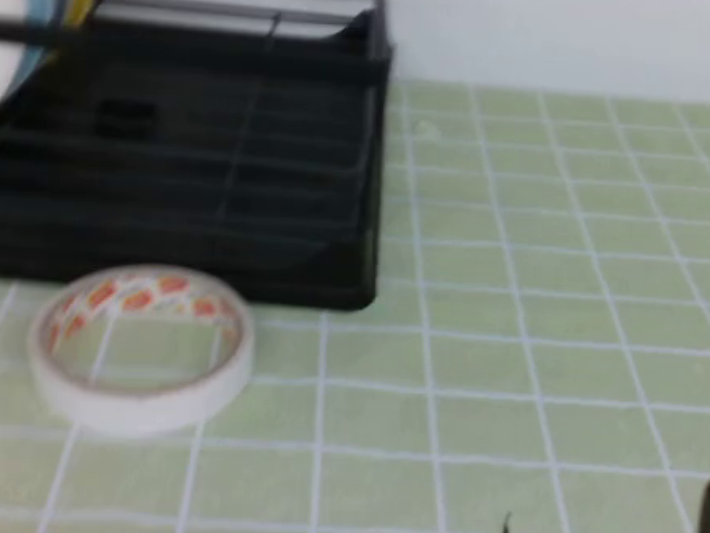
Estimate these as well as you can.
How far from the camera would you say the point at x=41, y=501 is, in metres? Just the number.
0.37

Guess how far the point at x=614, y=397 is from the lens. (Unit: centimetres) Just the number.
45

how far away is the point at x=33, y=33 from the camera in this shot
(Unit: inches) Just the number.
15

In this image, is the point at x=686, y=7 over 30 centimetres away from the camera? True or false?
true

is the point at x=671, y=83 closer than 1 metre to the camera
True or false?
true

